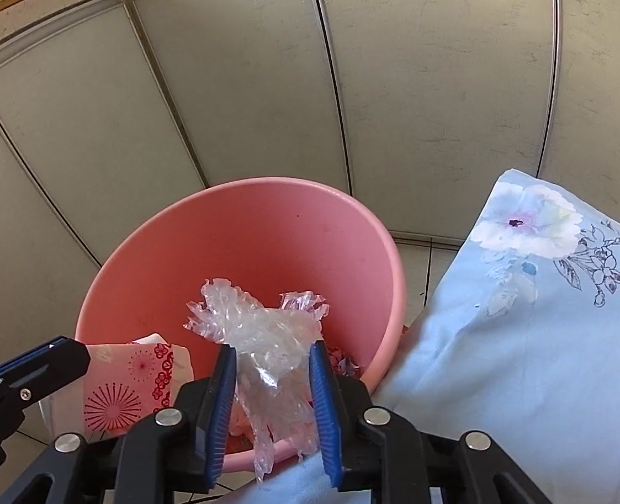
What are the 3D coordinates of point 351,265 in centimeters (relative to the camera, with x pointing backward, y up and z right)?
(-26.4, -1.1, 3.3)

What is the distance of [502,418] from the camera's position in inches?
5.22

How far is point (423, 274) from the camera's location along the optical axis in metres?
0.76

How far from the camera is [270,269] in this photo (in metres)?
0.33

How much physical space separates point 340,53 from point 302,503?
0.60 meters

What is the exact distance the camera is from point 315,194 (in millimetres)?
260

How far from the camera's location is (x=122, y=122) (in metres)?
0.56

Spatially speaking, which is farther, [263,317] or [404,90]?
[404,90]

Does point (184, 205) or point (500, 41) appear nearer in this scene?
point (184, 205)

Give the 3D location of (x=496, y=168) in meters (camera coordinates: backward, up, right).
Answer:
(-0.580, 0.163, 0.366)

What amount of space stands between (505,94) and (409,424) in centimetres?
59.2

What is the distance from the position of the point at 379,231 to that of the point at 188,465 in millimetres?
178

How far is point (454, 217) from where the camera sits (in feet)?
2.31

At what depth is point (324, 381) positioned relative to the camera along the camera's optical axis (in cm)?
9.7

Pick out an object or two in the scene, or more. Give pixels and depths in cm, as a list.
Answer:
- light blue floral cloth (546, 321): 15.7 cm

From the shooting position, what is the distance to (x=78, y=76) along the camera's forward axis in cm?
43.9

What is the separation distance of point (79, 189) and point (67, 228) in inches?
2.86

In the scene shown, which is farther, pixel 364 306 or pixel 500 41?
pixel 500 41
